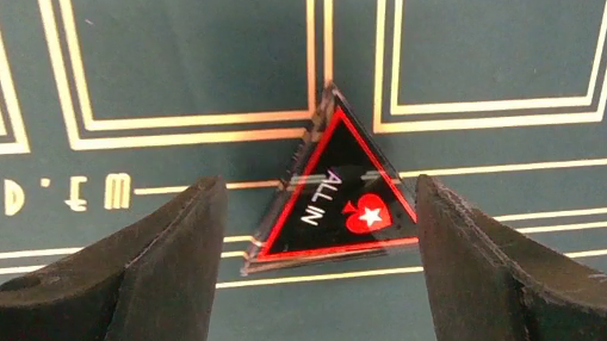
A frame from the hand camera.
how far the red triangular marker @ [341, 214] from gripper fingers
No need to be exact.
Approx. 2 centimeters.

